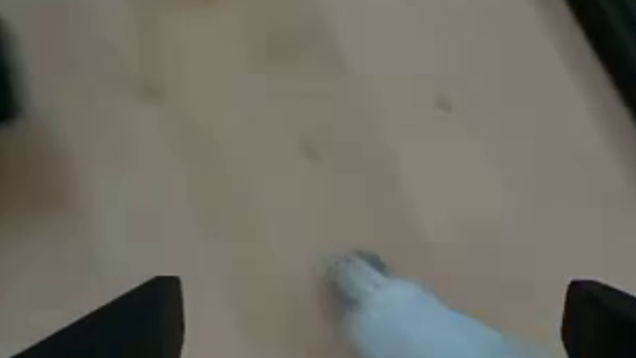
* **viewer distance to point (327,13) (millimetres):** 320
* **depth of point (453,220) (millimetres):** 294
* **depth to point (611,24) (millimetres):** 333
